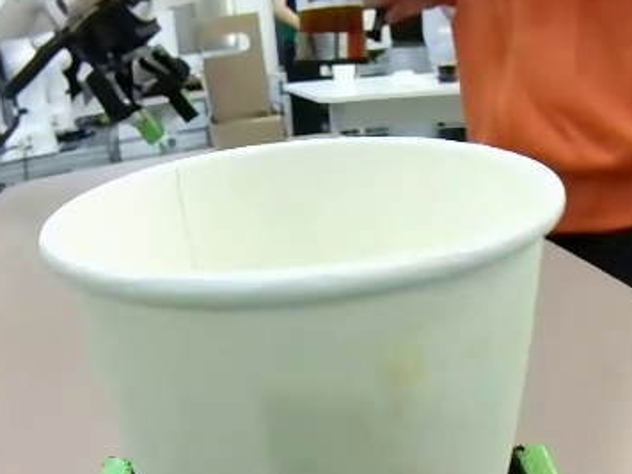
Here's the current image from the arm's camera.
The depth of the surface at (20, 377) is 15.4 inches.
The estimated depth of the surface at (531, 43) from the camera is 22.6 inches.
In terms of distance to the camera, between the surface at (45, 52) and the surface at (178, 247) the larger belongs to the surface at (45, 52).
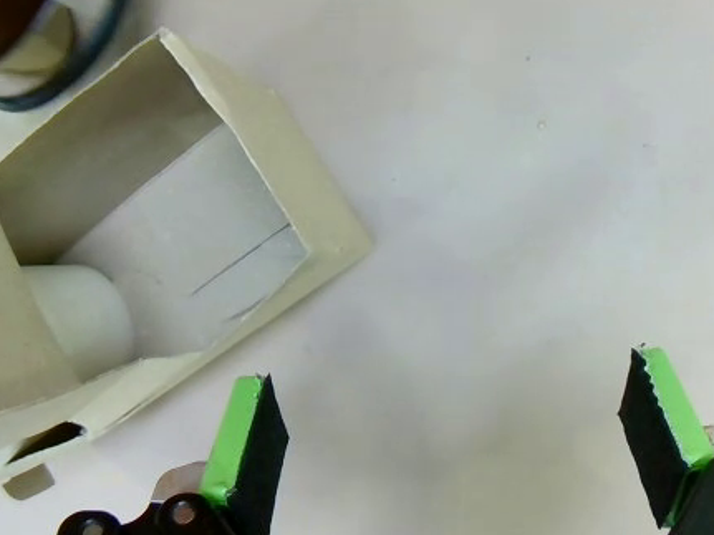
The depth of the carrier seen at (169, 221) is 10.3 inches.
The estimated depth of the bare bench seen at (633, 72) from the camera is 8.5 inches.
